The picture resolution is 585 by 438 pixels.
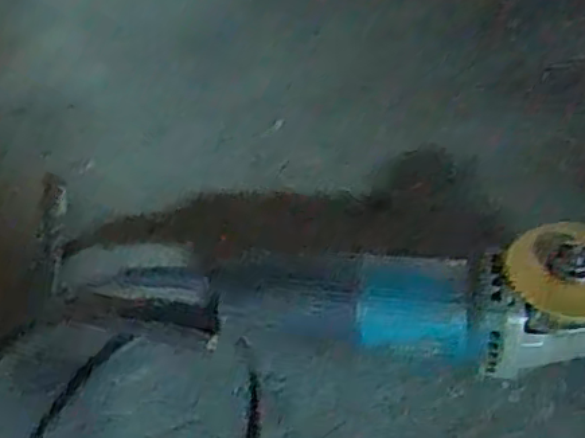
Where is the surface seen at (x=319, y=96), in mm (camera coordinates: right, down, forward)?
(23, -107, 666)

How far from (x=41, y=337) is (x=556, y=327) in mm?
338

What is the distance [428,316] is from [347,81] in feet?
0.795

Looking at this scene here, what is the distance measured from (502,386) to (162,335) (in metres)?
0.221

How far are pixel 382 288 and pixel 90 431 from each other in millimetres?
201

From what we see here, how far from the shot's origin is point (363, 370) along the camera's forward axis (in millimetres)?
477

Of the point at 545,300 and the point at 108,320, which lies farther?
the point at 108,320

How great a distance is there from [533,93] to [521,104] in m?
0.015

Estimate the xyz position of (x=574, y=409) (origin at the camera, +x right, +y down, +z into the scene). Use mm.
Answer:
(170, 115, 461)

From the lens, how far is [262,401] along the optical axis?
1.553 feet

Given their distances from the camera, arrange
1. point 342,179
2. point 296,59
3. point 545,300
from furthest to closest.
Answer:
point 342,179 → point 296,59 → point 545,300

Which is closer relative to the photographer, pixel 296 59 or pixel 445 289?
pixel 445 289

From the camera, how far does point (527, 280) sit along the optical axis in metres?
0.443

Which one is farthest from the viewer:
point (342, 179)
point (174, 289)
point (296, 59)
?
point (342, 179)

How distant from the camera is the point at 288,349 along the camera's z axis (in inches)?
18.96

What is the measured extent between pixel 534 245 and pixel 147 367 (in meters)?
0.257

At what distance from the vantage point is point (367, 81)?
0.623m

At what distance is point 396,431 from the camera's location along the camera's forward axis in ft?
1.525

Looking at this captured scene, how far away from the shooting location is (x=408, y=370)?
473 millimetres

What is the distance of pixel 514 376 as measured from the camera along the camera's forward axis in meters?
0.470

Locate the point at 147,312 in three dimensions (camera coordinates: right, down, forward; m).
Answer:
(-0.099, 0.064, 0.523)

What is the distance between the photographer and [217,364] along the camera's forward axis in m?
0.492

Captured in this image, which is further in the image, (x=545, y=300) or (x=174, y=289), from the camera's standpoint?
(x=174, y=289)
